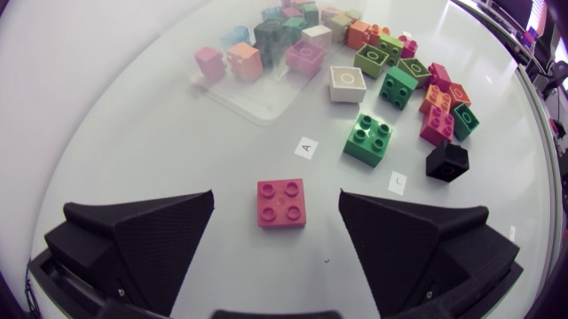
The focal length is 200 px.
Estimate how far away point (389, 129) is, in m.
0.144
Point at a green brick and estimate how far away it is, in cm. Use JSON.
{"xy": [370, 140], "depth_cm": 14.4}
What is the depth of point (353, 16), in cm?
20.5
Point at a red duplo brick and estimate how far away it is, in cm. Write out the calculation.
Position in the image: (281, 203)
Opposite edges: (256, 204), (304, 202)
Apparent size = sqrt((304 - 256)^2 + (204 - 202)^2) = 48 px
True size: about 3.2 cm
Distance from the camera = focal length * true size / apparent size = 200 * 3.2 / 48 = 13.3 cm
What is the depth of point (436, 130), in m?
0.142
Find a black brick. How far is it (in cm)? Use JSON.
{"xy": [447, 159], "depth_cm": 11.4}
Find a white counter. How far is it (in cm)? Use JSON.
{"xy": [160, 151], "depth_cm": 18.3}
